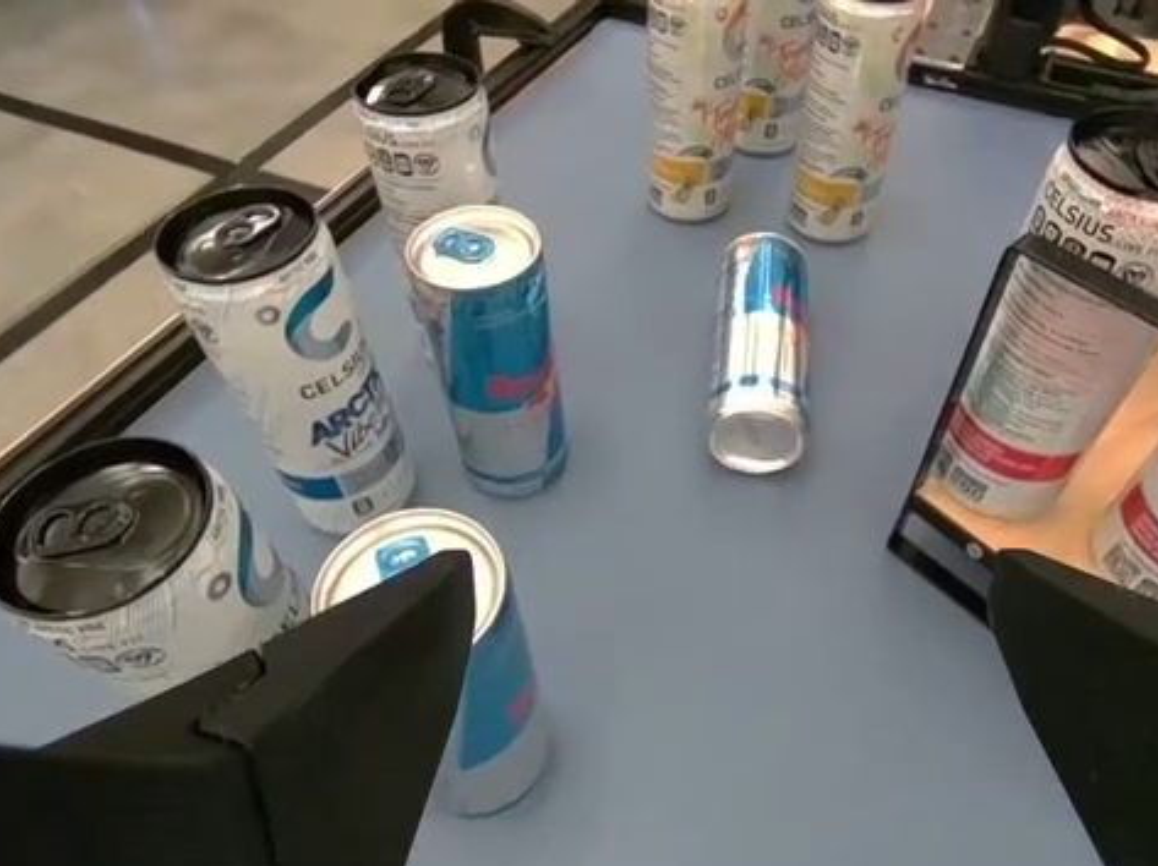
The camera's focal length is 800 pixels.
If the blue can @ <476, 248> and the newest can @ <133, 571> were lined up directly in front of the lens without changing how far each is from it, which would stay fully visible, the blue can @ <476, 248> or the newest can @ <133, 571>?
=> the newest can
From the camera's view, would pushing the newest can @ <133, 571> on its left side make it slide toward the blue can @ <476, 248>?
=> yes
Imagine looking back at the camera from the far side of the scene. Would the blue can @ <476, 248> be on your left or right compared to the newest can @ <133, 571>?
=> left
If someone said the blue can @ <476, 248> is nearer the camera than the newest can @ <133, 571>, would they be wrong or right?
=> wrong
